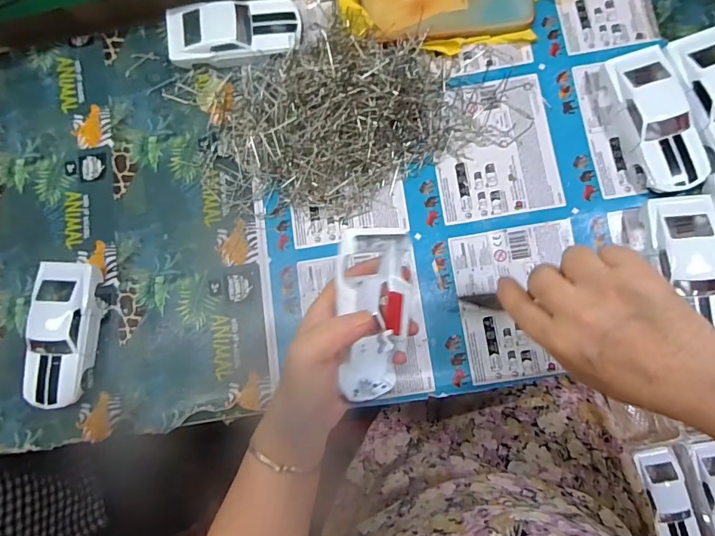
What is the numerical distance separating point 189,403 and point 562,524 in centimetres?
31.8

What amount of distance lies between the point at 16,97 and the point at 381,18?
15.31 inches

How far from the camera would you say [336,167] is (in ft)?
1.349

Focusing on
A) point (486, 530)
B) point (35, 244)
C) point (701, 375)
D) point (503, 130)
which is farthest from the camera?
point (35, 244)

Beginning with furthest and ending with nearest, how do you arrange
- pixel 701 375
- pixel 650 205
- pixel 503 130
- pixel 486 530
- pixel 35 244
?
pixel 35 244 → pixel 503 130 → pixel 650 205 → pixel 486 530 → pixel 701 375

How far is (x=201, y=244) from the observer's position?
43.4cm

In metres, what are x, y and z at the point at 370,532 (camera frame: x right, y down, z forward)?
(0.012, 0.243, 0.389)

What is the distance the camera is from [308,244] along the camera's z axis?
0.420m

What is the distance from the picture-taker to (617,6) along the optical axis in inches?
16.97

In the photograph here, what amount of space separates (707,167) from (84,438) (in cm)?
60.5

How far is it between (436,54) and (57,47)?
1.300 feet

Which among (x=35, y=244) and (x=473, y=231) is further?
(x=35, y=244)

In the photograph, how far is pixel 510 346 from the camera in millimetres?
375

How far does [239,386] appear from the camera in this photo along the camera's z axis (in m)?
0.399

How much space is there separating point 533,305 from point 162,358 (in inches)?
12.97

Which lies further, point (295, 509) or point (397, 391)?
point (397, 391)

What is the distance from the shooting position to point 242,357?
0.405m

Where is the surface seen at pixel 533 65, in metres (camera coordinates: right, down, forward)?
(0.169, -0.193, 0.427)

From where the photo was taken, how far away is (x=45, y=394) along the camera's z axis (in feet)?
1.315

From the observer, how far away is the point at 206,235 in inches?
17.13

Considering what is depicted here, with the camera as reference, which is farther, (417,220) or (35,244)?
(35,244)

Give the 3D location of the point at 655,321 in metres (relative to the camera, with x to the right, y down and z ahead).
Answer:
(0.170, 0.031, 0.243)
